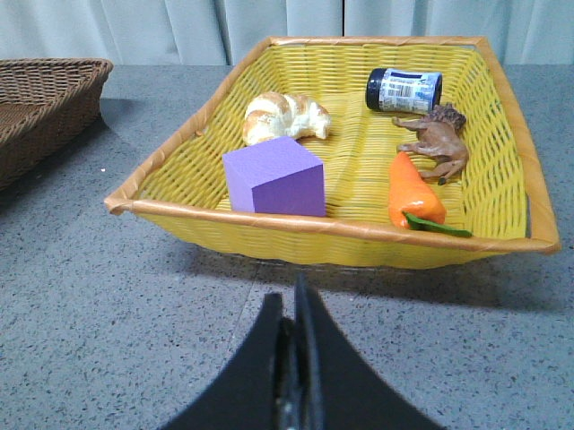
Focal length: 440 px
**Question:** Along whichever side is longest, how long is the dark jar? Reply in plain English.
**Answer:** I'd guess 0.081m.

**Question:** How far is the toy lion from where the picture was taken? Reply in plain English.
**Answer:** Around 0.424m.

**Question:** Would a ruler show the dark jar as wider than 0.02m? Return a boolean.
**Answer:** true

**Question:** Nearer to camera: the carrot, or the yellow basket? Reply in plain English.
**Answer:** Closer: the yellow basket

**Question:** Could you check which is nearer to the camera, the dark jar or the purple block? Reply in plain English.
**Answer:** The purple block is closest.

